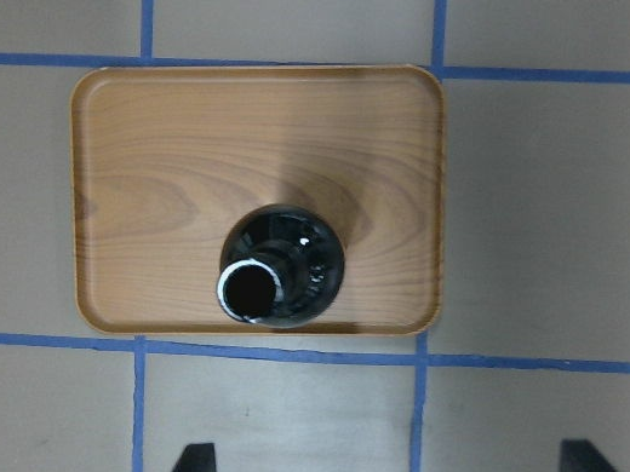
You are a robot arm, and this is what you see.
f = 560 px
Q: Straight-line distance, the point at (322, 471) to the point at (423, 104) in inches? Digits only.
A: 12.9
Q: In this photo, does the point at (322, 471) lie less than 10 inches from the point the shot was taken from?
A: No.
Q: How far away from the viewer does the point at (563, 72) sit in inches? Digits only.
A: 17.9
Q: What is the distance between the camera and the point at (139, 195) in inches? Digits only.
A: 19.1
Q: Measure how far the point at (139, 195) and the point at (417, 389) are from each other. Answer in inches. Digits only.
A: 11.4
Q: Could you tell me how far apart the point at (563, 72) and the point at (442, 306) really are in inches? Digits only.
A: 8.6
Q: What's the distance from my viewpoint to the point at (442, 306) in inches? Digits only.
A: 18.6
Q: What distance separates the point at (417, 389) from the camera in inches? Digits only.
A: 18.8
